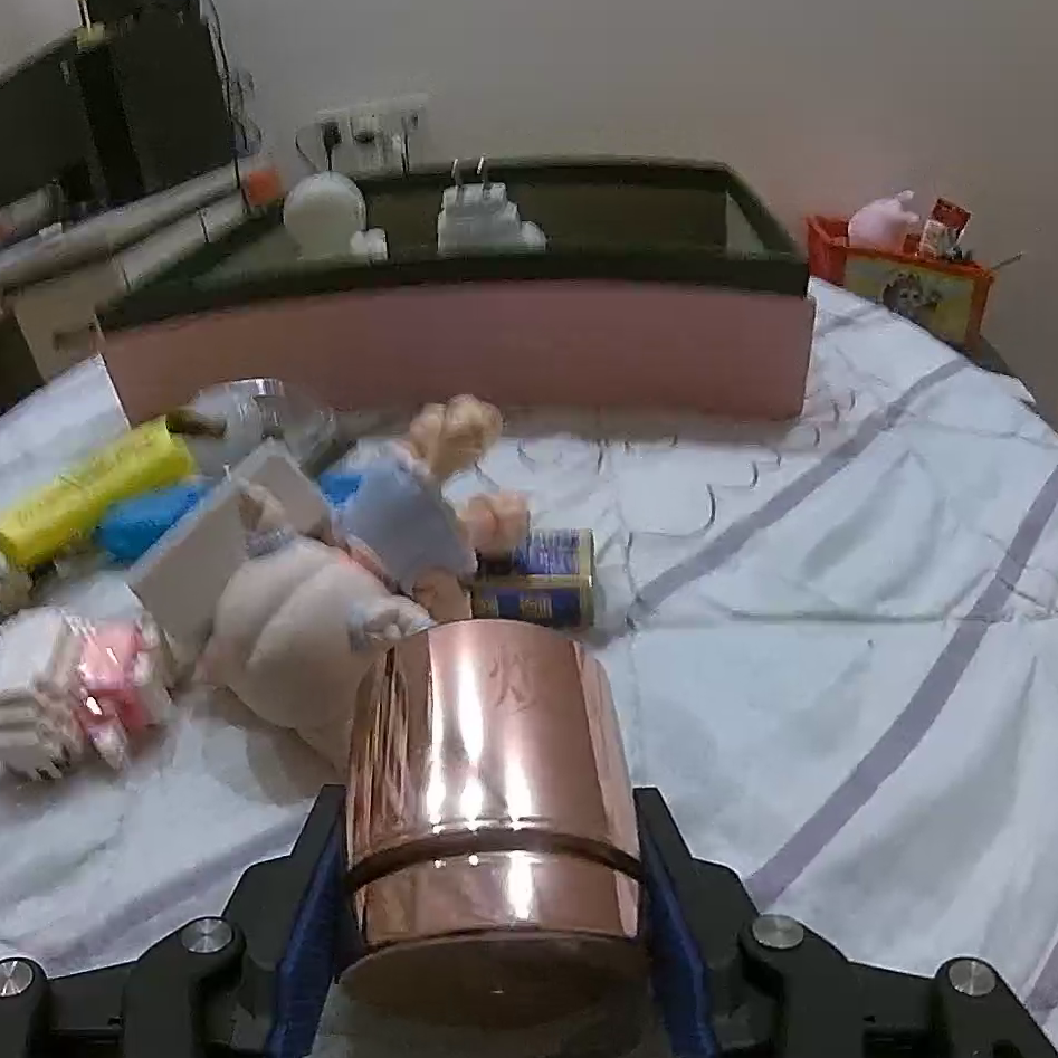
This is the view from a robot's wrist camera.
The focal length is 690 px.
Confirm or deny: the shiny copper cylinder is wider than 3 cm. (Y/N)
Y

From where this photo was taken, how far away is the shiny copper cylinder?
8.6 cm from the camera.

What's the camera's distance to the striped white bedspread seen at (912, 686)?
Its depth is about 13.1 cm.

